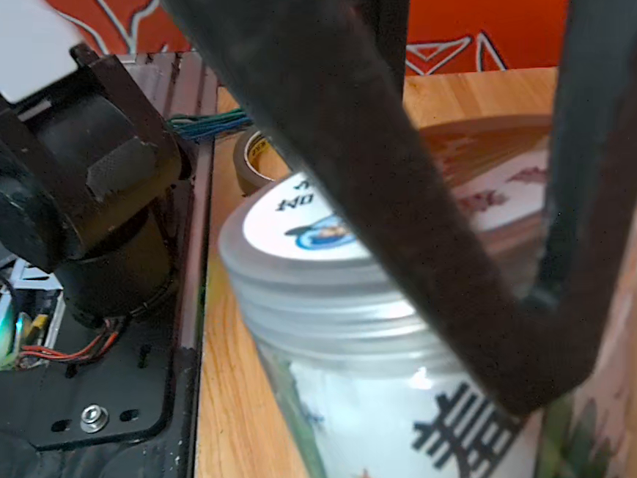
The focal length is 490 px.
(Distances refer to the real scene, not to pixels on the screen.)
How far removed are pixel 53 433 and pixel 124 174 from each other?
143 mm

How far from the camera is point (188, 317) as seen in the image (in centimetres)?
34.7

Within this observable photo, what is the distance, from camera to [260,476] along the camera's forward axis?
27.5 centimetres

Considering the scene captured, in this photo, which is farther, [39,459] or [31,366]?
[31,366]

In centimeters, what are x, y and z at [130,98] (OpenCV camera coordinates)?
(-9.2, -6.6, 26.5)

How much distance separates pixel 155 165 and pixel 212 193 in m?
0.16

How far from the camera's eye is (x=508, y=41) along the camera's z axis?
0.59 m

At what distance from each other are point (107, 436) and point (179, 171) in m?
0.14

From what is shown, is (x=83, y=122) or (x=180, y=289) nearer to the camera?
(x=83, y=122)

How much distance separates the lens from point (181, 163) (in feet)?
0.96

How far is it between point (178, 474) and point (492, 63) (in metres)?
0.55

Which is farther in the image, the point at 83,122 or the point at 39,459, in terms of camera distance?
the point at 39,459

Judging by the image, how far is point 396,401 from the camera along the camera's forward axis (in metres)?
0.08

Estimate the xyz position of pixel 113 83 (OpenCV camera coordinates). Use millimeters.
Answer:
(-98, -71, 259)

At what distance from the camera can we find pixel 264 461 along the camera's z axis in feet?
0.92

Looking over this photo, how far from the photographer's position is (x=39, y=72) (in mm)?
242

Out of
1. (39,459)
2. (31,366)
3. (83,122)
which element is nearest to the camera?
(83,122)

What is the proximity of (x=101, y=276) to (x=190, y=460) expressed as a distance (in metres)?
0.11

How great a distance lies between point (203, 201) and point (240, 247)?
0.33 metres

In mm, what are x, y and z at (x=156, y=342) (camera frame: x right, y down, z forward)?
(-98, 60, 329)

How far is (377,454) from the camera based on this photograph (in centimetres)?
8.6

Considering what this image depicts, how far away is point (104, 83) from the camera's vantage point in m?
0.26

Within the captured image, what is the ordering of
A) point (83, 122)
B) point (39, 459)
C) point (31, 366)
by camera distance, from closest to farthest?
point (83, 122) → point (39, 459) → point (31, 366)
